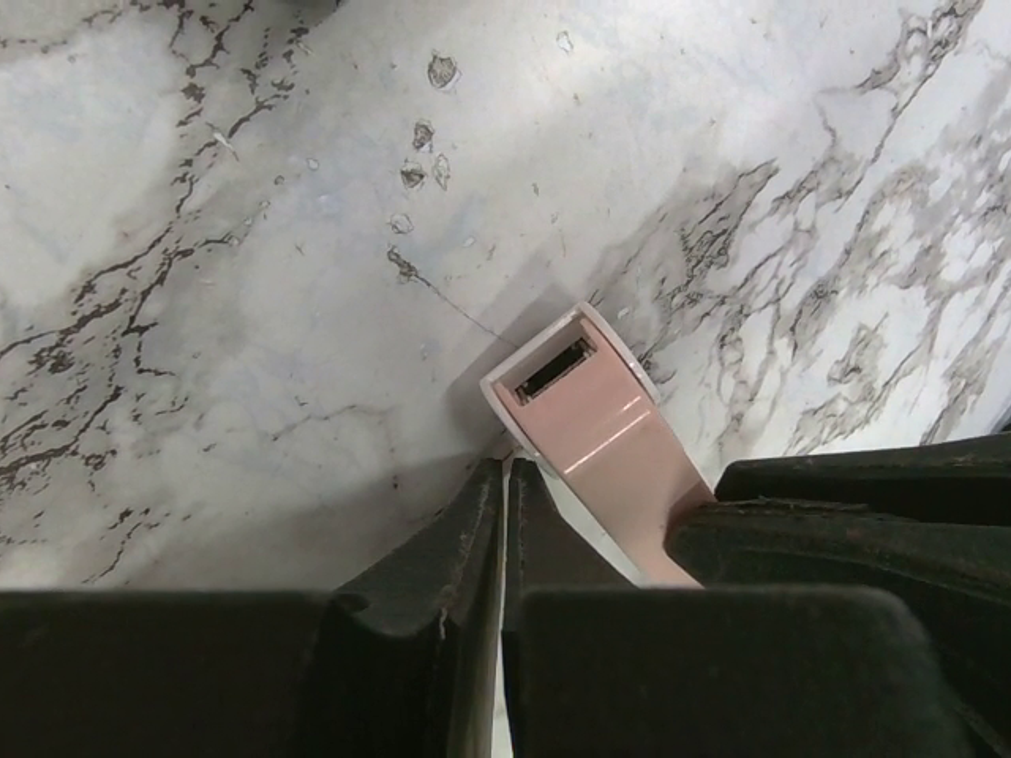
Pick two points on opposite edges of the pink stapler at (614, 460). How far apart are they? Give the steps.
Actual size ≈ 2.2 cm
Edge pixels: (574, 492), (666, 420)
Size in the image = sqrt((666 - 574)^2 + (492 - 420)^2) = 117 px
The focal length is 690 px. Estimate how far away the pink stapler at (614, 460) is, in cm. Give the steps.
Distance from the camera = focal length * actual size / size in the image = 690 * 2.2 / 117 = 13.0 cm
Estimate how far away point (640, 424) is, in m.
0.13
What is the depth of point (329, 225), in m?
0.12
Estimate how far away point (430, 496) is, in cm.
14.7
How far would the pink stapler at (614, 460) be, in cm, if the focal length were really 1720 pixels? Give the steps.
Distance from the camera = focal length * actual size / size in the image = 1720 * 2.2 / 117 = 32.3 cm
